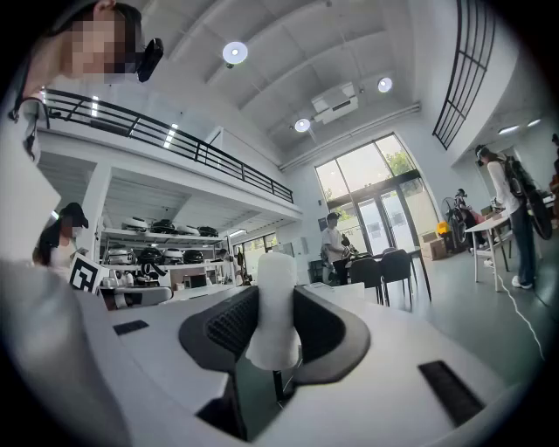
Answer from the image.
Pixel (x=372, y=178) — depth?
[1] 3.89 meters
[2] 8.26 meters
1
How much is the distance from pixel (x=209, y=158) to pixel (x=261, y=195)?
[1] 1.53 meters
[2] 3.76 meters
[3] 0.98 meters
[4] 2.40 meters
1
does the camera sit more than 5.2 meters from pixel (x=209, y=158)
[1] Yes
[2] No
2
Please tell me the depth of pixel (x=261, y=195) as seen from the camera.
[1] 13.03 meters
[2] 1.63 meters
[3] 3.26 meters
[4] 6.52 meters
3
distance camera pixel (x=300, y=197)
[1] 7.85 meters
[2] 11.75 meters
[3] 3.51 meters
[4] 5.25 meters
4
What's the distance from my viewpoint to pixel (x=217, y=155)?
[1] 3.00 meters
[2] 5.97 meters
1
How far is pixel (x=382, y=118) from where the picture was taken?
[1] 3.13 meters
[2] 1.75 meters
1
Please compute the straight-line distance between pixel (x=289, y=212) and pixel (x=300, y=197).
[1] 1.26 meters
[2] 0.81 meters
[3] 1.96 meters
1
